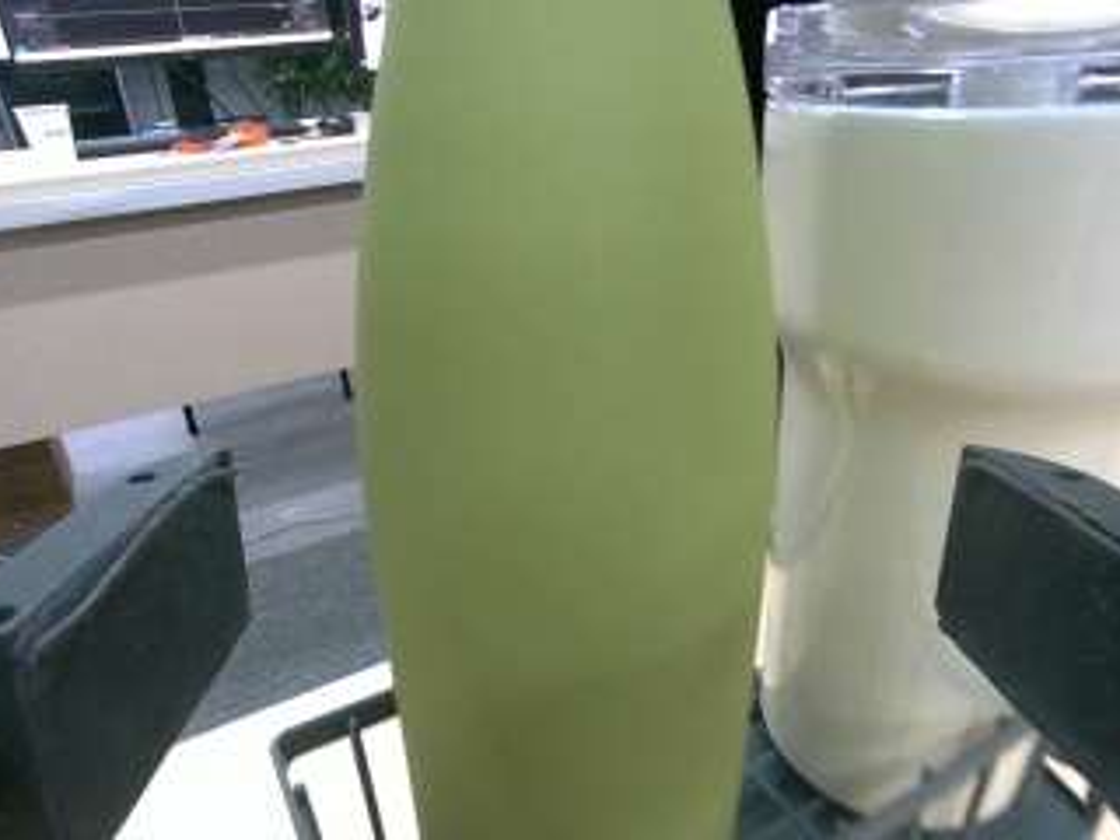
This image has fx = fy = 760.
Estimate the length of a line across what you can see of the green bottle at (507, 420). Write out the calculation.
True span: about 6.0 cm
Edges: (358, 420), (775, 420)
Span in the image = 775 - 358 = 417 px
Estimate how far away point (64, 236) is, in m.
1.187
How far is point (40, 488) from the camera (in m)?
1.653
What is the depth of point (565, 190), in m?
0.086
